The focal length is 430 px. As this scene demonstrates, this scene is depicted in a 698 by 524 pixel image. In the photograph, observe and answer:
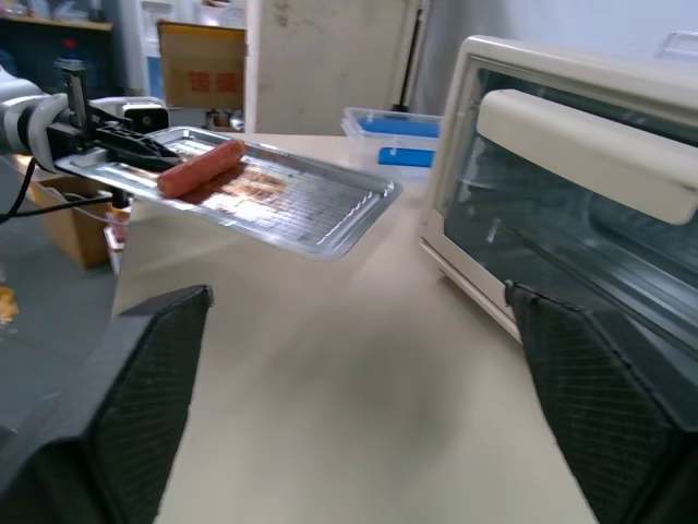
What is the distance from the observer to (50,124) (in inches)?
13.90

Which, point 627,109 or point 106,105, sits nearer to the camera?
point 627,109

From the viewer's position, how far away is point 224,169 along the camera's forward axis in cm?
35.8

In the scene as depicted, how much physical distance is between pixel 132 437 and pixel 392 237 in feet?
1.383

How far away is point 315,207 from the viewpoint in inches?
12.80

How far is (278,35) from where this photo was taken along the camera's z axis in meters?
0.888

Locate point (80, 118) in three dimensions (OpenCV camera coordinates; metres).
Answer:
(-0.215, -0.117, 0.347)

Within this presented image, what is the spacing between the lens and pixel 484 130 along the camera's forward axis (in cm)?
26.2

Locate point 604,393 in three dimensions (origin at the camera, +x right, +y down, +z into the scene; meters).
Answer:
(0.042, 0.021, 0.068)

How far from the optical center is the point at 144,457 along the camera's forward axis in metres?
0.067

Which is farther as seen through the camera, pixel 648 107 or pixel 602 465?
pixel 648 107

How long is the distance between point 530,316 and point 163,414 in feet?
0.248

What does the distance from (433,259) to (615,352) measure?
12.54 inches

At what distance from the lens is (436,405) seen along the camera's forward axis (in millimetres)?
272

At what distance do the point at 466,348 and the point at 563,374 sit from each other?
0.257 meters

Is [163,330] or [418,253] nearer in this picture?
[163,330]

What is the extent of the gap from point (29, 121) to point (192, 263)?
17.4 centimetres

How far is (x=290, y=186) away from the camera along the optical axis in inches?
14.00

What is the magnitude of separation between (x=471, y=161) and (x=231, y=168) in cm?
20.0

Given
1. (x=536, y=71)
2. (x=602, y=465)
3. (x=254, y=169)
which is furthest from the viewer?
(x=254, y=169)

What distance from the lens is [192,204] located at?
1.017ft

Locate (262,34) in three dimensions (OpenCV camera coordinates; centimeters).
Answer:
(-16.7, -46.7, 87.6)

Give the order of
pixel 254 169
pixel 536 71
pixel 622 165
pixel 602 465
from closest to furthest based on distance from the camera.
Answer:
pixel 602 465
pixel 622 165
pixel 536 71
pixel 254 169
